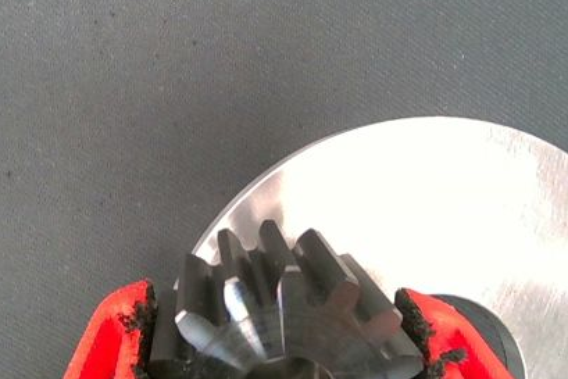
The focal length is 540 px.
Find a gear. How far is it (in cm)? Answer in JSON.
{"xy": [284, 354], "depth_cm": 7.7}
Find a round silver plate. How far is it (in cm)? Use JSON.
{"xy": [468, 208], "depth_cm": 13.8}
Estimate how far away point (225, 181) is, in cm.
13.7
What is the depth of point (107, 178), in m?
0.134
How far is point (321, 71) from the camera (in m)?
0.138
